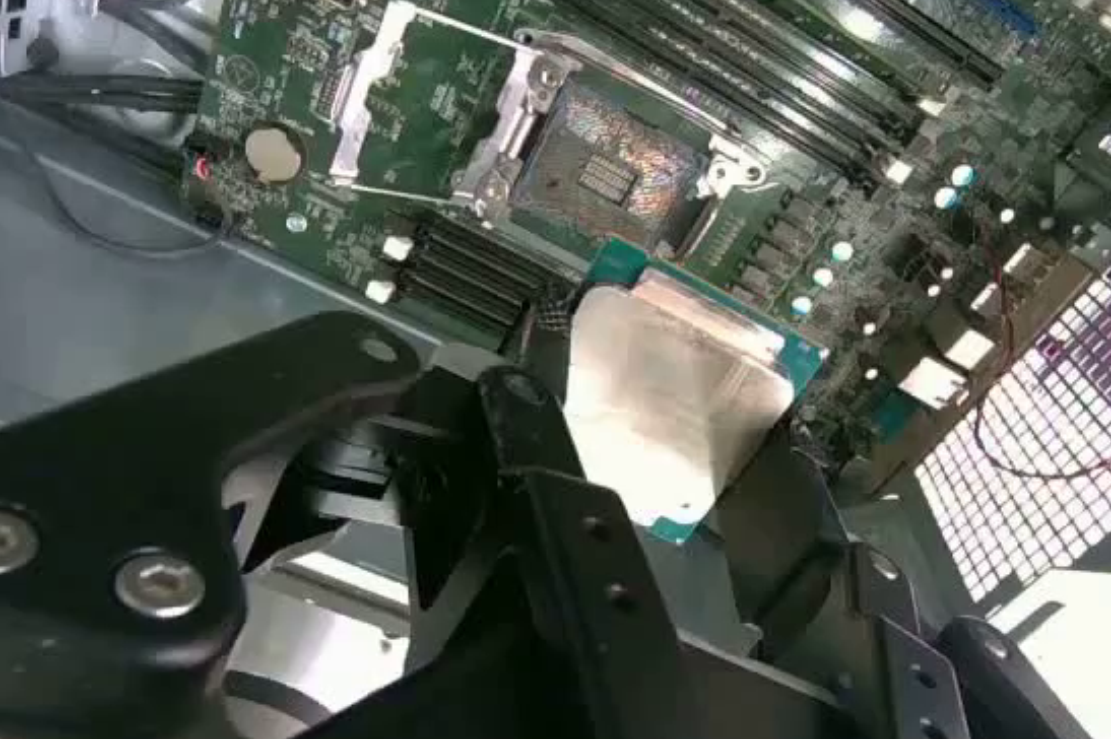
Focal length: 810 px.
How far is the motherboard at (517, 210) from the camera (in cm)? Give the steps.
Physical size ≈ 32.8 cm
Opposite edges: (195, 210), (1053, 210)
Size in the image = 1053 - 195 = 858 px
Distance = focal length × physical size / size in the image = 810 × 32.8 / 858 = 31.0 cm
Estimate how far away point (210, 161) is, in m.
0.290
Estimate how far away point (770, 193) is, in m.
0.304
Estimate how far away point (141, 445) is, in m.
0.072
